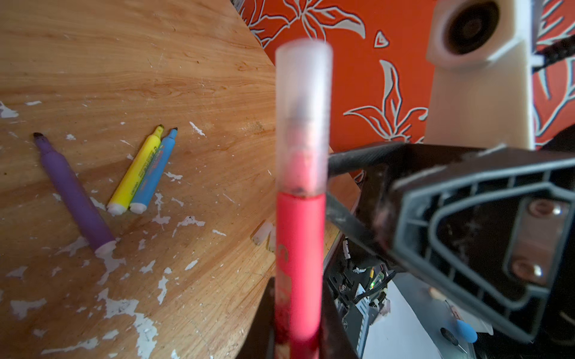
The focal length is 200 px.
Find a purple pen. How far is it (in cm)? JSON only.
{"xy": [94, 229], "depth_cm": 17.7}
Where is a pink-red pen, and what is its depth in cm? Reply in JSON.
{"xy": [304, 57], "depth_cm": 4.8}
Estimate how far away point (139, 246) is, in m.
0.202
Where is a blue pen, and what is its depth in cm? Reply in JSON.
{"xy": [142, 197], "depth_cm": 21.1}
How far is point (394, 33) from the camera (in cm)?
52.6
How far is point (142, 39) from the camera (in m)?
0.329
